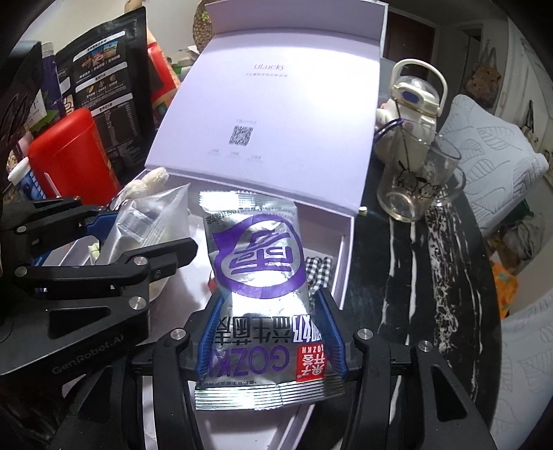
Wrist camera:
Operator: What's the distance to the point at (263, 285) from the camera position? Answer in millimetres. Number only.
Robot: 97
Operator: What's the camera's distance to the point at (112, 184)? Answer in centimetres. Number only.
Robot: 21
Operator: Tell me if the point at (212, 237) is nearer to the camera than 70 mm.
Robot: no
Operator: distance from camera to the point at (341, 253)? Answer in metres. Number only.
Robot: 0.16
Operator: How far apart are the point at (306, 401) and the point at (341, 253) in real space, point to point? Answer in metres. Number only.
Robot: 0.11
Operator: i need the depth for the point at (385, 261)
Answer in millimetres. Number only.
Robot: 199
